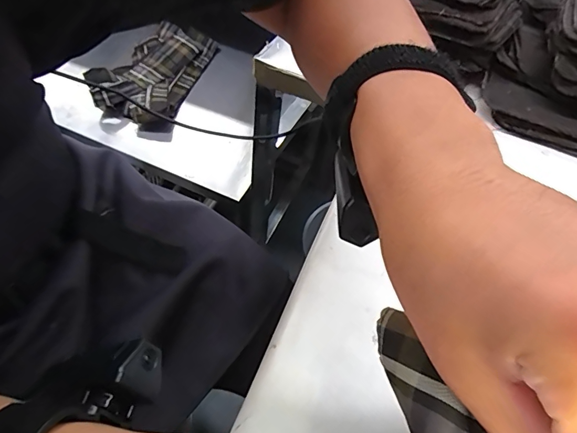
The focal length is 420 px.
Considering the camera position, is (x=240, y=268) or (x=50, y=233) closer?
(x=50, y=233)

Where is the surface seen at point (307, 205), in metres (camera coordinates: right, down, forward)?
(0.064, -0.037, 1.371)

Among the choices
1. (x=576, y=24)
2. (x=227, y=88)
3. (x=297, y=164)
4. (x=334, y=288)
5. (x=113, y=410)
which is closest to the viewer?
(x=113, y=410)

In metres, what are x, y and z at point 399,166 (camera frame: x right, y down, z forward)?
(0.043, -0.019, 0.161)

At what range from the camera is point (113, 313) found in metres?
0.43

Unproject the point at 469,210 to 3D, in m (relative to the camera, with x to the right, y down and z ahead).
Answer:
(0.057, -0.002, 0.132)

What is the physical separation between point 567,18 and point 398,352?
46.5 cm

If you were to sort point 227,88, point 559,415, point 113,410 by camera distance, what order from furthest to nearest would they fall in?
1. point 227,88
2. point 113,410
3. point 559,415

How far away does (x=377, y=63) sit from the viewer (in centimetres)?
20.0

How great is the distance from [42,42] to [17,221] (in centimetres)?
15.4

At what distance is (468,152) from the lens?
0.15m

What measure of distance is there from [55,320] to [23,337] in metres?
0.03

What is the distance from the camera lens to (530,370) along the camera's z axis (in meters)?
0.11

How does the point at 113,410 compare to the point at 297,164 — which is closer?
the point at 113,410

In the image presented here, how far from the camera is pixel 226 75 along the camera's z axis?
38.41 inches

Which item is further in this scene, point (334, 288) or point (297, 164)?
point (297, 164)

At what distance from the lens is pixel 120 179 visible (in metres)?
0.50

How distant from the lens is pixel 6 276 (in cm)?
36.7

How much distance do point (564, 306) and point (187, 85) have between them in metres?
0.92

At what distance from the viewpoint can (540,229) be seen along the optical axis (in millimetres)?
116

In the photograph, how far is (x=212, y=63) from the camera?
0.98 m

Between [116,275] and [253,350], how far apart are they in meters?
0.16

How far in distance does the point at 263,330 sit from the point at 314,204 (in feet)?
3.07
